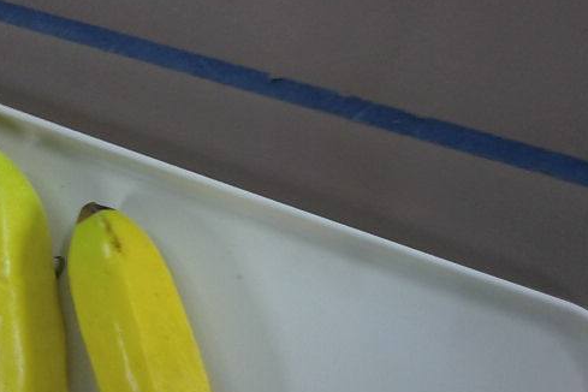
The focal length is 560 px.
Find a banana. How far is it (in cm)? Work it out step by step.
Location: (134, 322)
Edges: (86, 345), (185, 317)
Apparent size = sqrt((185 - 86)^2 + (345 - 317)^2) = 103 px
Actual size: about 3.8 cm
Depth = focal length * actual size / apparent size = 560 * 3.8 / 103 = 20.7 cm
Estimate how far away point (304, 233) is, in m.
0.232
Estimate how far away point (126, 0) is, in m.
0.257
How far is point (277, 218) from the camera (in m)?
0.234
